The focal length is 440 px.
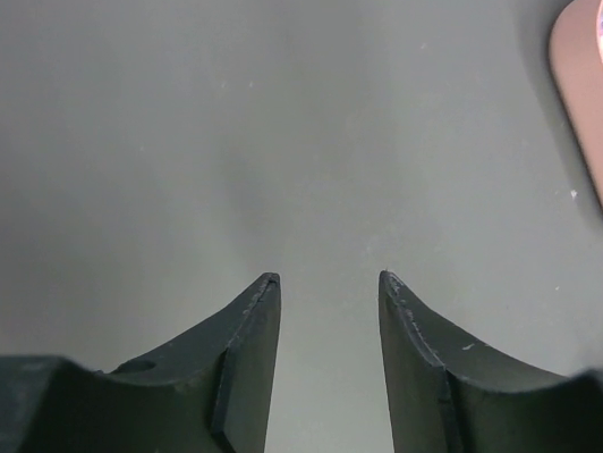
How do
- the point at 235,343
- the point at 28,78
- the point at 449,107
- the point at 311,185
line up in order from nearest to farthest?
the point at 235,343, the point at 28,78, the point at 311,185, the point at 449,107

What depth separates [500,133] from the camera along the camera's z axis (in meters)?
0.289

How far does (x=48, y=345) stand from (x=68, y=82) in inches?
4.96

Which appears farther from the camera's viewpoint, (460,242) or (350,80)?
(460,242)

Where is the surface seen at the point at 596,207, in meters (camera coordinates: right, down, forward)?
(0.222, -0.014, 0.318)

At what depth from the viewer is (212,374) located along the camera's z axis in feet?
0.233

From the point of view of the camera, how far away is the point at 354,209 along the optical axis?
261 mm

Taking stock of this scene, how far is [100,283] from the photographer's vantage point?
22.3 centimetres

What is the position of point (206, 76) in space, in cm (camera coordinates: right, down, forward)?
(-4.9, -7.8, 23.2)

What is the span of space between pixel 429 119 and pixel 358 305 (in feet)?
0.403

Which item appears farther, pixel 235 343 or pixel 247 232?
pixel 247 232

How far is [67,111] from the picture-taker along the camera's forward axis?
0.704 ft

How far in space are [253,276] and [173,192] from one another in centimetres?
6.1

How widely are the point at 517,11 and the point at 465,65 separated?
57 millimetres

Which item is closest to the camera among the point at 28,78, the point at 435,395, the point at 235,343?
the point at 435,395

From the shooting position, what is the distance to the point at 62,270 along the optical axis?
218 millimetres

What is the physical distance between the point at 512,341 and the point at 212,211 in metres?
0.224

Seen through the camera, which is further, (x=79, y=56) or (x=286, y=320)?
(x=286, y=320)

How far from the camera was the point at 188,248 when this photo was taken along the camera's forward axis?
0.235 metres

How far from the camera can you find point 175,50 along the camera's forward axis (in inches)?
8.93

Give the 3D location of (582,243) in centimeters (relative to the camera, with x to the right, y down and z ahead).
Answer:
(20.9, 1.3, 31.6)

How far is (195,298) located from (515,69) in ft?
0.824

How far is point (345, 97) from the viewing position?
255 millimetres
